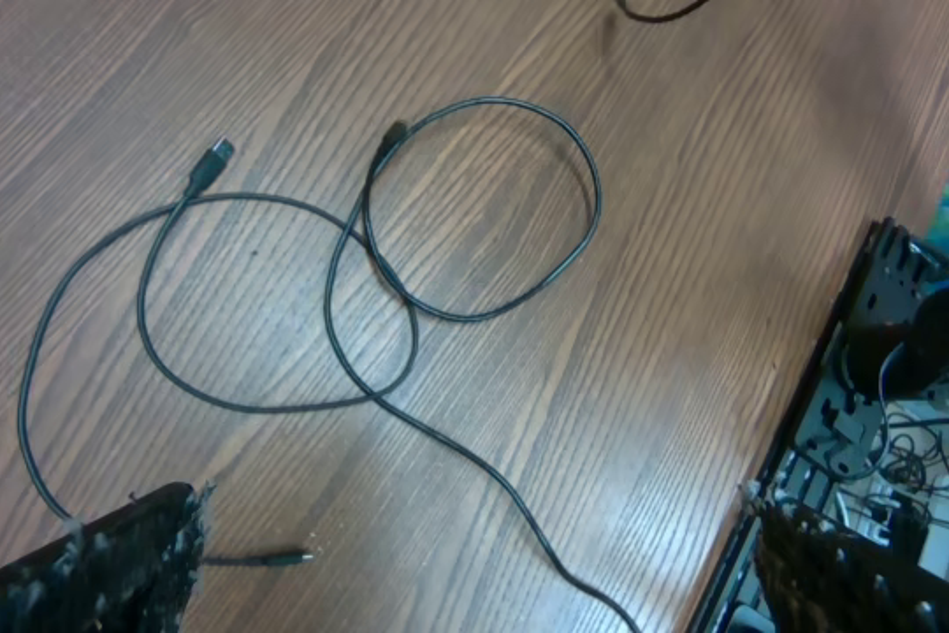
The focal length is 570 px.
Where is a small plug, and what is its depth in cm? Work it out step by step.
Location: (213, 160)
Endpoints: (186, 197), (229, 141)
Apparent size = sqrt((229 - 186)^2 + (197 - 141)^2) = 71 px
True size: about 5.0 cm
Distance = focal length * true size / apparent size = 570 * 5.0 / 71 = 40.1 cm
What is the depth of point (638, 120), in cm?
50.3
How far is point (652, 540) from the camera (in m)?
0.450
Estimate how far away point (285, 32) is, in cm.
43.6
